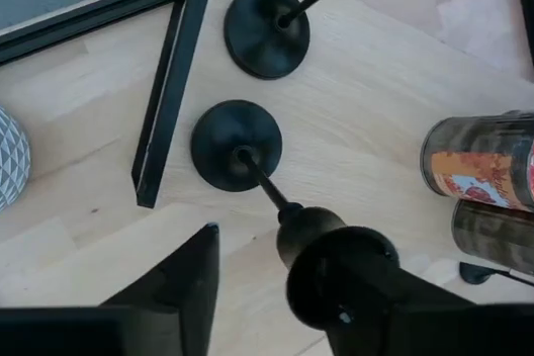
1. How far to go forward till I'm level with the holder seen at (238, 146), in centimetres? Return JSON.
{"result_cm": 13.4}
